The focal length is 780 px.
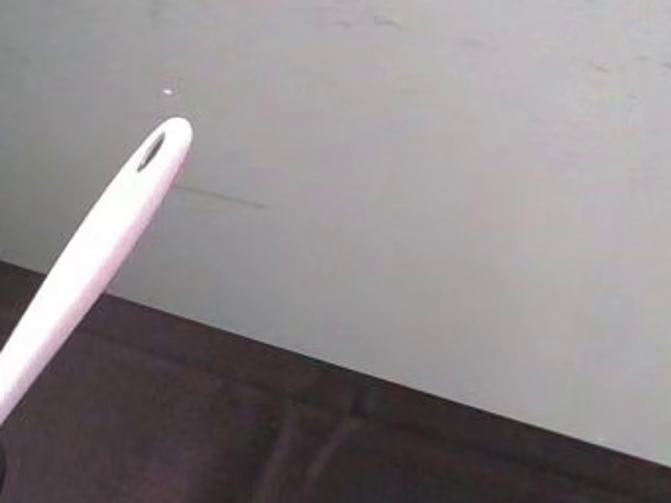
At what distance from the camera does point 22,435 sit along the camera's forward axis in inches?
13.22

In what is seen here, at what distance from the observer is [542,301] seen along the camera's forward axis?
692 mm

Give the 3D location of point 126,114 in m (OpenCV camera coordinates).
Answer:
(-0.202, -0.132, 0.748)

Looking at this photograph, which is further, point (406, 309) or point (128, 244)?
point (406, 309)

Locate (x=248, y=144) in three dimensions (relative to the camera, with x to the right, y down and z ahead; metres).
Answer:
(-0.081, -0.098, 0.720)

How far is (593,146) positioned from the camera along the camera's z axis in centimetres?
63.2

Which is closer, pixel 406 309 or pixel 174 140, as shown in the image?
pixel 174 140

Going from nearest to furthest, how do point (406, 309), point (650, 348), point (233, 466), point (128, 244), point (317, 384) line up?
point (128, 244), point (233, 466), point (317, 384), point (650, 348), point (406, 309)

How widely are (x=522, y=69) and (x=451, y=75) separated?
55 millimetres

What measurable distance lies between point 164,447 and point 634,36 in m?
0.460

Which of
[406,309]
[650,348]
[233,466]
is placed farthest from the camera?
[406,309]

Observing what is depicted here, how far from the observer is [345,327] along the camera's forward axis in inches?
29.98

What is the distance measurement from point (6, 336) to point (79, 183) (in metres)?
0.428

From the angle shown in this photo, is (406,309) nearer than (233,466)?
No

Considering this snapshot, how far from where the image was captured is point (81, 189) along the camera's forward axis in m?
0.796

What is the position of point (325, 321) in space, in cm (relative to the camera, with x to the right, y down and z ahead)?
(-1.1, 7.0, 76.7)

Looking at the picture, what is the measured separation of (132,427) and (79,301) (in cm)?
21.7

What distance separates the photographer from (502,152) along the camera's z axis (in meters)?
0.654

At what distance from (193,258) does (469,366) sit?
29.3cm

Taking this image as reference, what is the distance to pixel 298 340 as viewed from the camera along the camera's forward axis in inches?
30.83

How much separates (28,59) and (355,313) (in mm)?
407

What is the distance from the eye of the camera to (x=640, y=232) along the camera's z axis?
0.645 m

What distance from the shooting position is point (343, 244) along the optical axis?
0.729 meters
